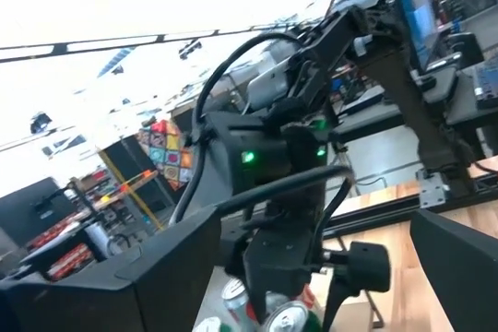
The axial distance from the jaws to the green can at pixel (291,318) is six inches.
